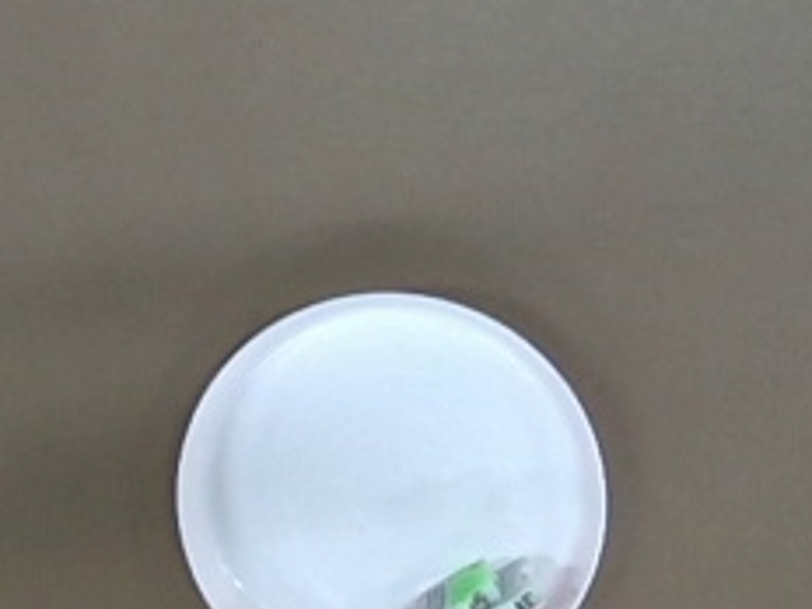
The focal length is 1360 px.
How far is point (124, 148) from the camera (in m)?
0.589
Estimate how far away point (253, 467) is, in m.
0.597
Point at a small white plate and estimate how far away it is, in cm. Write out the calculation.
Location: (383, 439)
Edges: (180, 500), (603, 500)
Apparent size = 603 − 180 = 423 px
Physical size ≈ 18.3 cm
Depth = focal length × physical size / apparent size = 1360 × 18.3 / 423 = 58.8 cm
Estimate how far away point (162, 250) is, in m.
0.594
